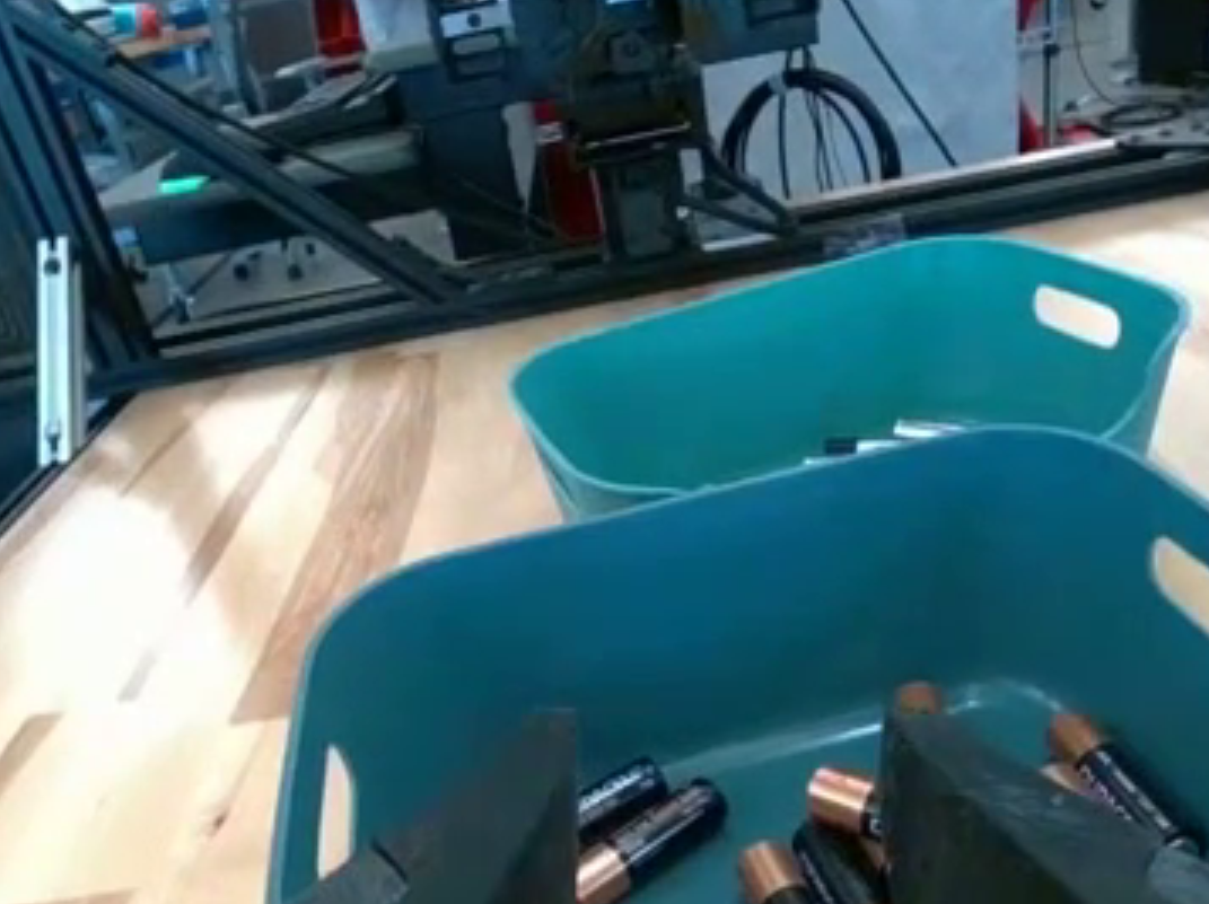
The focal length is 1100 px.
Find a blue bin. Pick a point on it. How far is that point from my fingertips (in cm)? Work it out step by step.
Where the fingertips would meet: pixel (724, 766), depth ≈ 10.9 cm
Blue bin: pixel (946, 330), depth ≈ 43.5 cm
Ahead = object depth − fingertip depth = 43.5 − 10.9 = 32.6 cm
Right of the fingertips ≈ 12.0 cm
Down from the fingertips ≈ -11.7 cm
Distance = √(ahead² + right² + down²) = √(32.6² + 12.0² + (-11.7)²) = 36.7 cm
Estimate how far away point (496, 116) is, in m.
1.07
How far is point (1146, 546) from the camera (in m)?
0.26
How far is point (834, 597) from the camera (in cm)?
29.9
